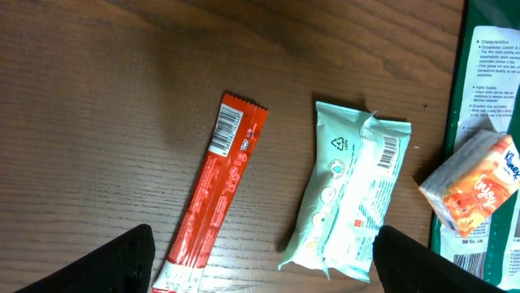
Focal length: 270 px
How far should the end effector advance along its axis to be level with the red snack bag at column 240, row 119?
0.100 meters

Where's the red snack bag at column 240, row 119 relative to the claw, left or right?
left

